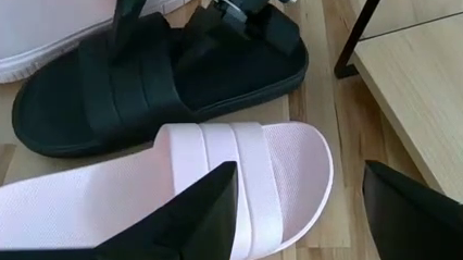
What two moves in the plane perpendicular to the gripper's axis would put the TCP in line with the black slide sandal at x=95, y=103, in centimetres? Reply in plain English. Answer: Aligning the claw with the black slide sandal at x=95, y=103 in gripper coordinates takes 13.9cm to the left and 2.6cm down.
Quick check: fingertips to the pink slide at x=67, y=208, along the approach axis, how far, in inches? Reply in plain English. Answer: Counting only the direction the gripper points, the pink slide at x=67, y=208 is ahead of the jaw tips by 4.0in.
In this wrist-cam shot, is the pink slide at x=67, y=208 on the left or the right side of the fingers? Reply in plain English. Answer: To bring the tool in line with the pink slide at x=67, y=208, nudge it left.
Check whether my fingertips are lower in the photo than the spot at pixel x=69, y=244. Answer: No.
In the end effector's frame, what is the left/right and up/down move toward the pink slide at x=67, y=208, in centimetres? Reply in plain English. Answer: Aligning the claw with the pink slide at x=67, y=208 in gripper coordinates takes 14.9cm to the left and 8.6cm down.
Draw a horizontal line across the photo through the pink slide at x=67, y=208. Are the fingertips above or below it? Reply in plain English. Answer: The fingertips appear above the pink slide at x=67, y=208 in the photo.
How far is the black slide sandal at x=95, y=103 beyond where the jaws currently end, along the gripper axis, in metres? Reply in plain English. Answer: Counting only the direction the gripper points, the black slide sandal at x=95, y=103 is ahead of the jaw tips by 0.145m.
